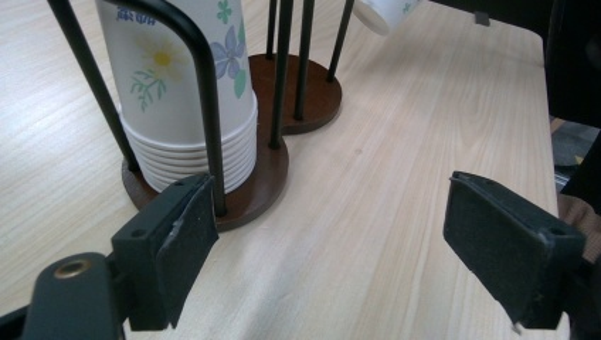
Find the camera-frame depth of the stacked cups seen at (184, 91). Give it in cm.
13.0
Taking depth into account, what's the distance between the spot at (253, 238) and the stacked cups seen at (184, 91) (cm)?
9.4
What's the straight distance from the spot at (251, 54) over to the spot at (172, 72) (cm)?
21.2
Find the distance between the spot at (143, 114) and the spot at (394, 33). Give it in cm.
35.2
